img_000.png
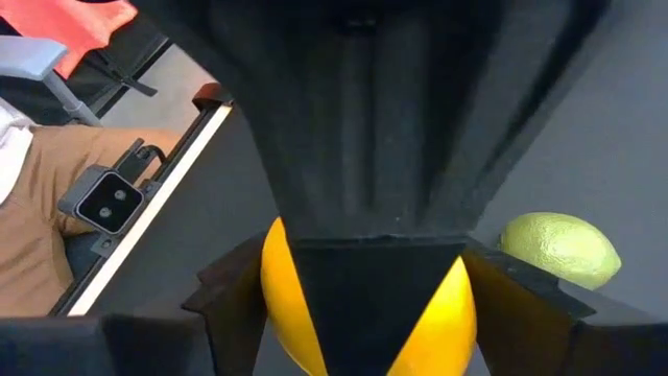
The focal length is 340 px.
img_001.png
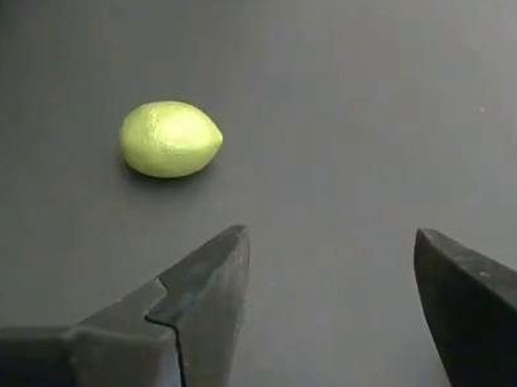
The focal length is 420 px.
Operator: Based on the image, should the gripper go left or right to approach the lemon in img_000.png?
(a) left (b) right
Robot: b
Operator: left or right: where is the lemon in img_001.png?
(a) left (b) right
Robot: a
